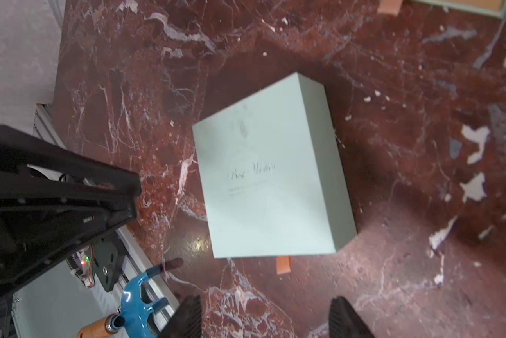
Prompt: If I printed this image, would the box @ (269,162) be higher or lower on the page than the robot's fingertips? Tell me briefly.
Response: In the image, the box @ (269,162) appears higher than the robot's fingertips.

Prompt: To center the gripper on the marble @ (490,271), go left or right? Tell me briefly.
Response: Right, no doubt.

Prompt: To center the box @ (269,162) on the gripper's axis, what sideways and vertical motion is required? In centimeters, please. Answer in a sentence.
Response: Translate 0.3 centimetres right and 1.4 centimetres up.

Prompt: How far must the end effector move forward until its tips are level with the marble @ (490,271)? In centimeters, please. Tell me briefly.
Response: 2.8 centimetres along the approach axis.

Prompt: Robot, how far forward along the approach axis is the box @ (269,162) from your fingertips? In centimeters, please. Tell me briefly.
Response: Still 7.7 centimetres.

